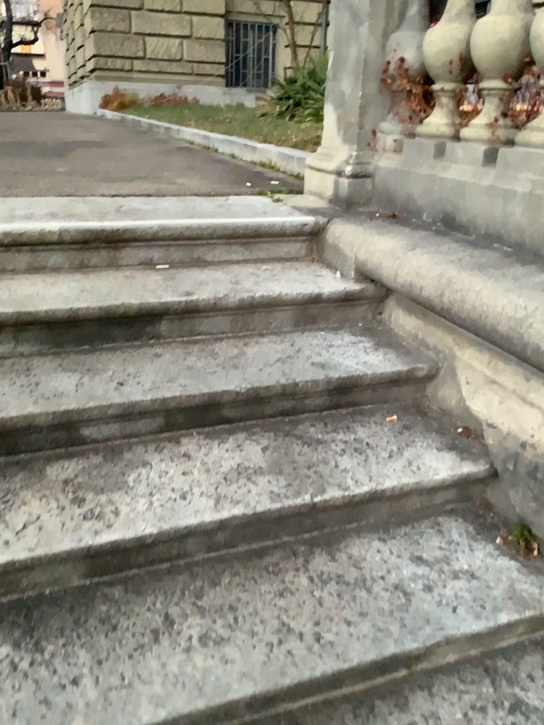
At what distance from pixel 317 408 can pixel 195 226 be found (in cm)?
77

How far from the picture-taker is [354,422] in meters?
1.69

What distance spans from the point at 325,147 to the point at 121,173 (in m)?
1.37

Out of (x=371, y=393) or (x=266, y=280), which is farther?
(x=266, y=280)

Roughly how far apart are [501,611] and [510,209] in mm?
1003

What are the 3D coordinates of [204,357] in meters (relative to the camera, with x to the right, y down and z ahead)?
(-0.19, 0.01, 1.72)

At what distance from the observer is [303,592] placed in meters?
1.29

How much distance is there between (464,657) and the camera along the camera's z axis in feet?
4.25

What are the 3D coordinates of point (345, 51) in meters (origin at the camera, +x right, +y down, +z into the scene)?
(0.28, -1.15, 2.26)

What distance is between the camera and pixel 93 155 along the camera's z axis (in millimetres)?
4031

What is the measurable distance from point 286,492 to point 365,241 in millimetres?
896

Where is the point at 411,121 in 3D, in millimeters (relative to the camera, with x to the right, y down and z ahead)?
(488, -812, 2088)

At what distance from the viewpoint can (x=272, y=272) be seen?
6.63ft

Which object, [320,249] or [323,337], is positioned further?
[320,249]

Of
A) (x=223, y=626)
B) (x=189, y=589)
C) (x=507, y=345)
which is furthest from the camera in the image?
(x=507, y=345)

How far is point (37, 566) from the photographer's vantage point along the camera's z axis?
1.22m

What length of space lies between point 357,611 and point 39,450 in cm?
84

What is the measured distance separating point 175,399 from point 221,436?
0.18 m

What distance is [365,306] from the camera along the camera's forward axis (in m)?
1.99

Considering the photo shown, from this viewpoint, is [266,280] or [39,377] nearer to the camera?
[39,377]

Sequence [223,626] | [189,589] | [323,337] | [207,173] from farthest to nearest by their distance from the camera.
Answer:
[207,173] > [323,337] > [189,589] > [223,626]

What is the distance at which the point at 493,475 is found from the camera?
59.8 inches

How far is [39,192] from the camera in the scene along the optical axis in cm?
280
